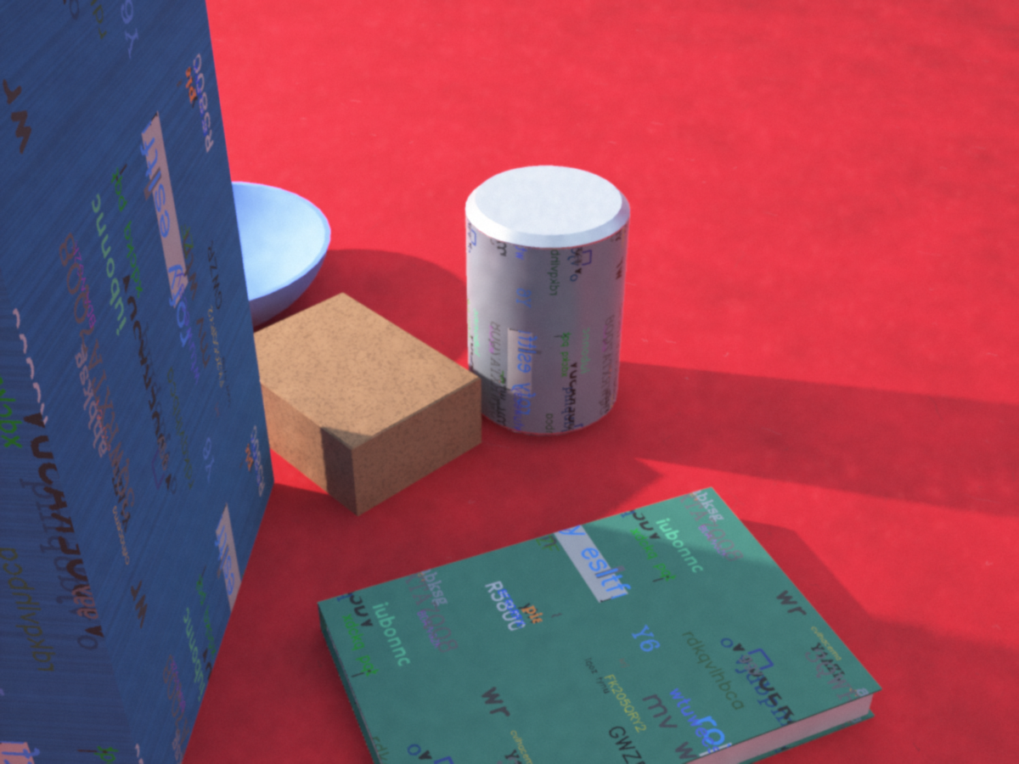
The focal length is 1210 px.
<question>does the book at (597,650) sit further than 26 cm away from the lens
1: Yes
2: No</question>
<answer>1</answer>
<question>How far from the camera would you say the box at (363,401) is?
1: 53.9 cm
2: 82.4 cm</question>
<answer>1</answer>
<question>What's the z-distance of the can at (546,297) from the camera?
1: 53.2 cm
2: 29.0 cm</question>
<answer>1</answer>
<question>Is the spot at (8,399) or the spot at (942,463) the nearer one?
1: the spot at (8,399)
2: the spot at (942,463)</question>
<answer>1</answer>
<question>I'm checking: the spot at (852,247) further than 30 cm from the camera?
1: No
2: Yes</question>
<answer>2</answer>
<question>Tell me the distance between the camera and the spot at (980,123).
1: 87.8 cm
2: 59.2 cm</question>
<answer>1</answer>
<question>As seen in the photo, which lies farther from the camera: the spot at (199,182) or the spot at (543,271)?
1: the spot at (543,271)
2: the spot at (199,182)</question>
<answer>1</answer>
